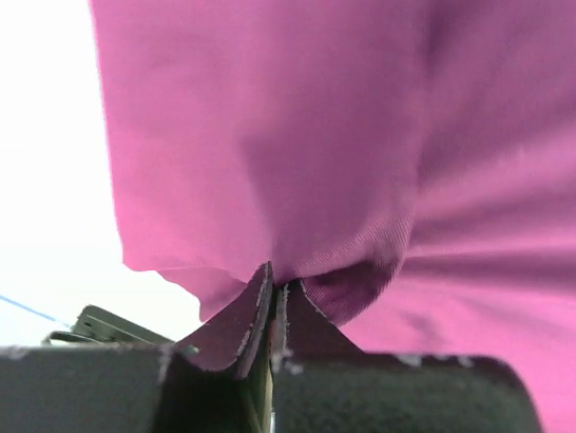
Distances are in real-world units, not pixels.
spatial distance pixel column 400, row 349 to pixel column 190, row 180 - 15.8 centimeters
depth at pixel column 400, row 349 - 24.8 centimeters
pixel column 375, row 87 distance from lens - 15.4 centimeters
